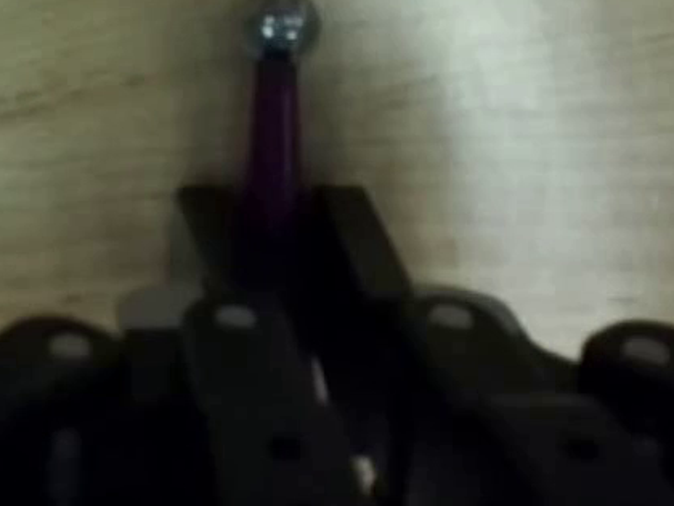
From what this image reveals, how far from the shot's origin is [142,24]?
17.4 centimetres

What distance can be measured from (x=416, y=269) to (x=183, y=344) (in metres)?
0.07

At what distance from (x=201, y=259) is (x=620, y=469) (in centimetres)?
6.6

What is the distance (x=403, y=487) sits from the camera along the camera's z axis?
13.8 cm

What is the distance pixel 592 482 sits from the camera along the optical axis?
102 millimetres

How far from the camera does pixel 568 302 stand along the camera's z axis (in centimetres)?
19.4

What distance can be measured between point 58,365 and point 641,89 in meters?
0.11

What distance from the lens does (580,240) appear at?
19.3 cm

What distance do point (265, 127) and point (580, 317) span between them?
57mm

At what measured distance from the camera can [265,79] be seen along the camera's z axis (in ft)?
0.58

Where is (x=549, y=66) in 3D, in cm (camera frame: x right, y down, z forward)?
(3.1, -2.9, 18.9)

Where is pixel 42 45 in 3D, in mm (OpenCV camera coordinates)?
(-44, -31, 171)

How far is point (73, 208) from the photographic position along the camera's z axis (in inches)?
6.91

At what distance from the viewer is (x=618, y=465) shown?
0.10 metres

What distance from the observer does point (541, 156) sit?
19.0cm

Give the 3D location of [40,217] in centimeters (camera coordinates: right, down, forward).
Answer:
(-4.4, -0.5, 17.4)

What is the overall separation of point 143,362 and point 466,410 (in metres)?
0.03
